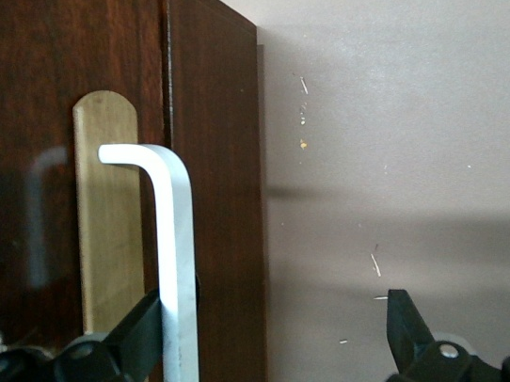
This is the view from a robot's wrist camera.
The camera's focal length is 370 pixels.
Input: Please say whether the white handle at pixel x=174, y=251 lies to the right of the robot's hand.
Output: No.
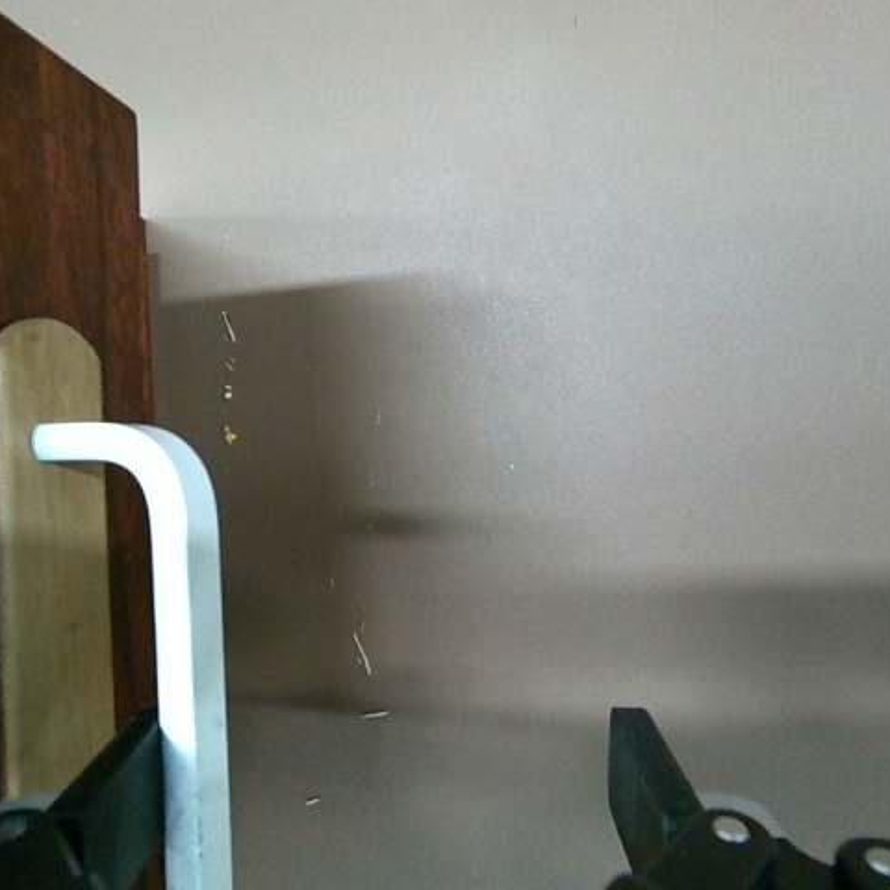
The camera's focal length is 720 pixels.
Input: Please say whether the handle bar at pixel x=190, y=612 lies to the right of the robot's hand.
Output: No.
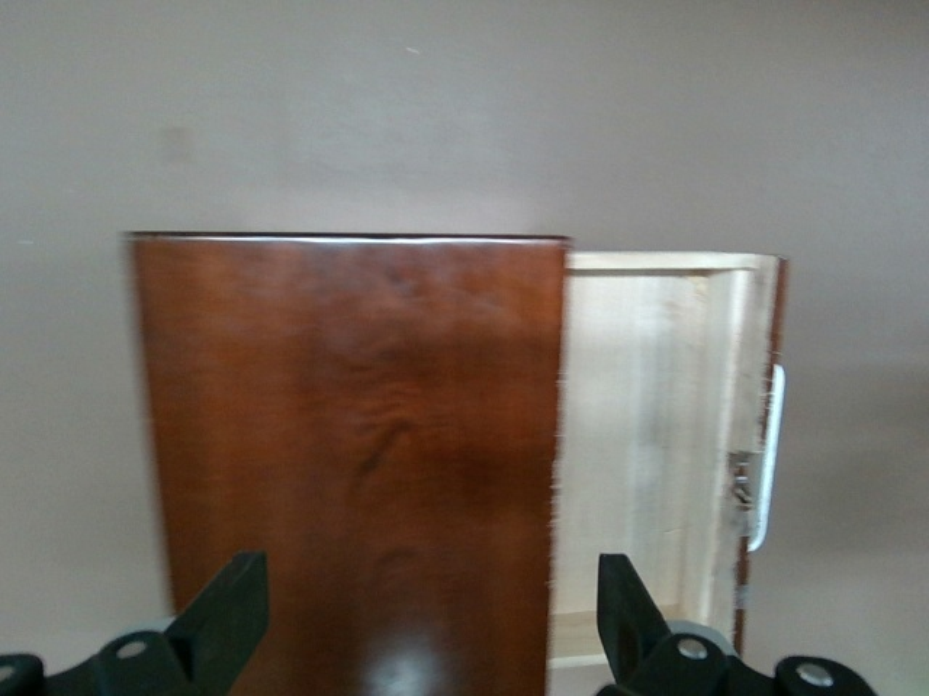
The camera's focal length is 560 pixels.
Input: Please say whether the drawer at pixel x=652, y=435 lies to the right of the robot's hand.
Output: Yes.
